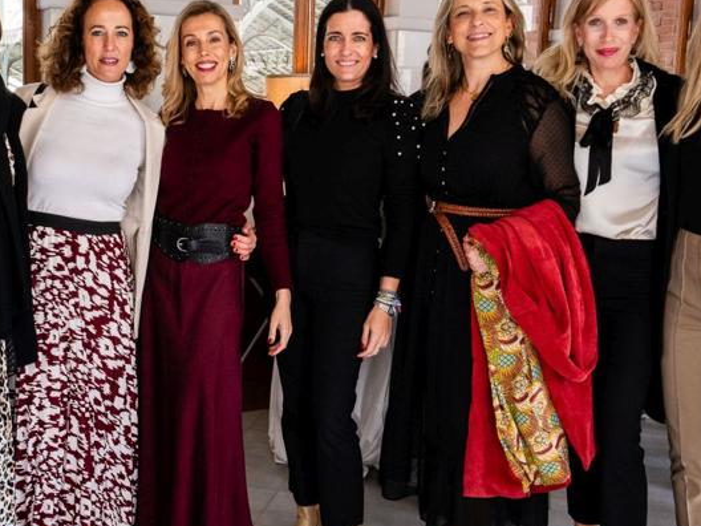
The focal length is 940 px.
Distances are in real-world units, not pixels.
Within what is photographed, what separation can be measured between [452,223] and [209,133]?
2.29 ft

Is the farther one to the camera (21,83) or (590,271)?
(21,83)

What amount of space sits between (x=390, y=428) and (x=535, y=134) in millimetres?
902

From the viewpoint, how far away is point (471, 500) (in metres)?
2.54

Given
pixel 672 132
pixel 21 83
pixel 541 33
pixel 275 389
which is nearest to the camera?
pixel 672 132

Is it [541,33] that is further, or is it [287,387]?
[541,33]

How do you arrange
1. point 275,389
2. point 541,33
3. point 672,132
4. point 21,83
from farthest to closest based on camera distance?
point 541,33 > point 21,83 > point 275,389 > point 672,132

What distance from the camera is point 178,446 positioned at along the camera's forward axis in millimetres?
2602

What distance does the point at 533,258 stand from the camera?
2339 mm

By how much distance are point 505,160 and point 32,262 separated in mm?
1266

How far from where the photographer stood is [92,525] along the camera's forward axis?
2564 millimetres

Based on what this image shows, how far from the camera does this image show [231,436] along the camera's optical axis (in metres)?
2.67

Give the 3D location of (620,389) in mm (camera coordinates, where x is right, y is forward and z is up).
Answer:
(685, 2566, -325)

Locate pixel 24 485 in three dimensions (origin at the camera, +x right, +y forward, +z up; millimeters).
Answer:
(-901, 2512, -617)

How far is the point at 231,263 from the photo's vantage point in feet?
8.57

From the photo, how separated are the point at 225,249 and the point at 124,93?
20.7 inches

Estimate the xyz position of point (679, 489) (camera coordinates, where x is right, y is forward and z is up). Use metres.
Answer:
(0.85, 2.63, -0.59)

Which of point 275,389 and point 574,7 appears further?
point 275,389

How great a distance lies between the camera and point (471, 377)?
2.49 m

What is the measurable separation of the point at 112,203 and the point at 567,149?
1.20 metres

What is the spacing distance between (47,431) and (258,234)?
31.3 inches

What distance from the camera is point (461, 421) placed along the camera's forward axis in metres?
2.52

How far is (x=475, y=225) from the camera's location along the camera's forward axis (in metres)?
2.42
